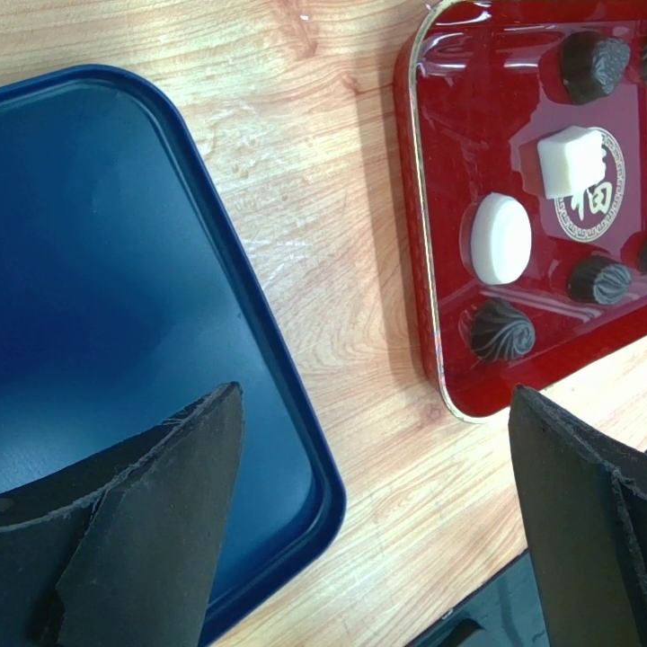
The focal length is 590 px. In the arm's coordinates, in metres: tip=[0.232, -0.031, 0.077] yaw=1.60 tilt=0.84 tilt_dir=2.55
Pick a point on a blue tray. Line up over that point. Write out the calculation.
Blue tray: at (32, 304)
Going straight down, the gripper lands at: (269, 345)
Offset right in the picture ≈ -0.070 m
Offset up in the picture ≈ 0.021 m
Picture right, in the arm's axes = (cos(yaw), sin(yaw)) = (cos(1.60), sin(1.60)) = (-0.029, 1.000)
Picture up, in the arm's axes = (-sin(yaw), cos(yaw)) = (-1.000, -0.029)
Move = offset right × picture right + offset up × picture up = -0.070 × (-0.029, 1.000) + 0.021 × (-1.000, -0.029) = (-0.019, -0.071) m
New position = tip + move = (0.232, -0.031) + (-0.019, -0.071) = (0.213, -0.102) m
Length of the move = √((-0.019)² + (-0.071)²) = 0.073 m
Lined up already (within 0.02 m)? 0.073 ≥ 0.02, so no
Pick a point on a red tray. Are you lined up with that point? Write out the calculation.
Red tray: at (480, 93)
Going straight down, the gripper lands at: (269, 345)
Offset right in the picture ≈ 0.096 m
Offset up in the picture ≈ 0.093 m
Picture right, in the arm's axes = (cos(yaw), sin(yaw)) = (cos(1.60), sin(1.60)) = (-0.029, 1.000)
Picture up, in the arm's axes = (-sin(yaw), cos(yaw)) = (-1.000, -0.029)
Move = offset right × picture right + offset up × picture up = 0.096 × (-0.029, 1.000) + 0.093 × (-1.000, -0.029) = (-0.096, 0.093) m
New position = tip + move = (0.232, -0.031) + (-0.096, 0.093) = (0.136, 0.062) m
Length of the move = √((-0.096)² + 0.093²) = 0.134 m
Lined up (within 0.02 m)? 0.134 ≥ 0.02, so no
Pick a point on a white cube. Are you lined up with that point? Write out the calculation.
White cube: at (571, 155)
Going straight down, the gripper lands at: (269, 345)
Offset right in the picture ≈ 0.140 m
Offset up in the picture ≈ 0.070 m
Picture right, in the arm's axes = (cos(yaw), sin(yaw)) = (cos(1.60), sin(1.60)) = (-0.029, 1.000)
Picture up, in the arm's axes = (-sin(yaw), cos(yaw)) = (-1.000, -0.029)
Move = offset right × picture right + offset up × picture up = 0.140 × (-0.029, 1.000) + 0.070 × (-1.000, -0.029) = (-0.074, 0.138) m
New position = tip + move = (0.232, -0.031) + (-0.074, 0.138) = (0.158, 0.107) m
Length of the move = √((-0.074)² + 0.138²) = 0.157 m
Lined up (within 0.02 m)? 0.157 ≥ 0.02, so no
